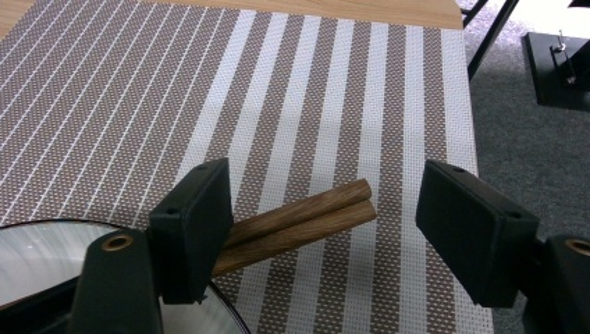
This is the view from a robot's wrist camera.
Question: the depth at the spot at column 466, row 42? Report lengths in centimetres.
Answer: Depth: 101.2 centimetres.

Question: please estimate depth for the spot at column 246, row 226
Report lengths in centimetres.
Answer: It's 9.4 centimetres away.

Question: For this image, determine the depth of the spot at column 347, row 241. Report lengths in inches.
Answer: Roughly 5.4 inches from the viewpoint.

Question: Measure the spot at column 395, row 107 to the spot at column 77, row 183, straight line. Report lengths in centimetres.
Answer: Around 17.1 centimetres, point to point.

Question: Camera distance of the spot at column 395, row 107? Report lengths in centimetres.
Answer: About 16.7 centimetres from the camera.

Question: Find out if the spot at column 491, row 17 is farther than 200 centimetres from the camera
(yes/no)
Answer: no

